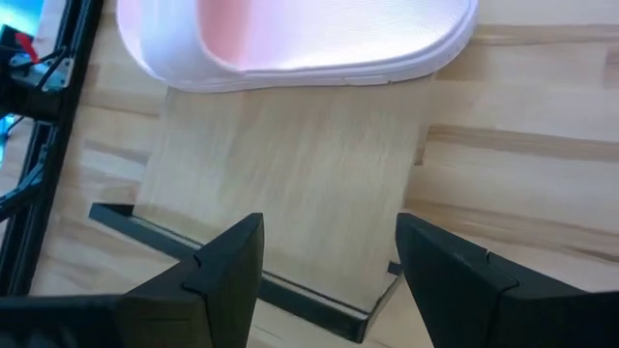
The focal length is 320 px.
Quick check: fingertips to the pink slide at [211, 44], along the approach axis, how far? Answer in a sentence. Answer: Along the gripper's pointing direction, the pink slide at [211, 44] lies ahead of the fingertips by 11.3 cm.
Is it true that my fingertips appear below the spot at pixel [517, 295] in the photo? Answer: No.
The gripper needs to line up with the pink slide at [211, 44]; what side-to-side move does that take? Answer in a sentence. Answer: To line the gripper up with the pink slide at [211, 44], it needs to move 7.1 cm to the left.
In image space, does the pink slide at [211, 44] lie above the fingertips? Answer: Yes.
